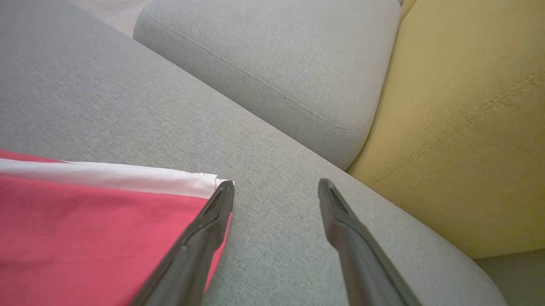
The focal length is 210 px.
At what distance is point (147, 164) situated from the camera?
0.21m

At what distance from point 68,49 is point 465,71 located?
1.770 ft

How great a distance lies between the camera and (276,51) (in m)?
0.44

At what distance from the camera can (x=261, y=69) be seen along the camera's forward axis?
0.41 metres

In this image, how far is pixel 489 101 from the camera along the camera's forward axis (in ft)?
0.78

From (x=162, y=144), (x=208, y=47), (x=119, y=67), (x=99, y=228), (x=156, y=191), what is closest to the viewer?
(x=99, y=228)

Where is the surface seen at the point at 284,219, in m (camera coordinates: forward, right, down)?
(0.224, 0.012, 0.053)

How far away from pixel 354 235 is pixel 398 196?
365 millimetres

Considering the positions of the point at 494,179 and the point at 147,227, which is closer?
the point at 147,227

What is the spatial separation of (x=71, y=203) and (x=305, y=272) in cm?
20.4

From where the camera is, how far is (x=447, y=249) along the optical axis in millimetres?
304

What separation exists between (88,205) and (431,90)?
1.555ft

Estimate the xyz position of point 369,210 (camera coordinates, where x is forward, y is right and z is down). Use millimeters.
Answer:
(283, 132, 55)

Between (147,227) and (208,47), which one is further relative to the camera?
(208,47)

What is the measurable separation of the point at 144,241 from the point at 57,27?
353 mm

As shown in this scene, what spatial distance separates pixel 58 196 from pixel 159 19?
0.43 m

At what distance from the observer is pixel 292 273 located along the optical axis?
0.20 meters

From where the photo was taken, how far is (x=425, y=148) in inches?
12.31

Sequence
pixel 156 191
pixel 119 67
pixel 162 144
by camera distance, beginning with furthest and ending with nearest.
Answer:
pixel 119 67, pixel 162 144, pixel 156 191

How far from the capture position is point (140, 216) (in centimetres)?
16.7

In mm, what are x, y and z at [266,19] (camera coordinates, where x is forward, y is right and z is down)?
(478, -14, -348)

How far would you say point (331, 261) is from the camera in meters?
0.22

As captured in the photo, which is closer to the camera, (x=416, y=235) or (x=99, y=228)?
(x=99, y=228)
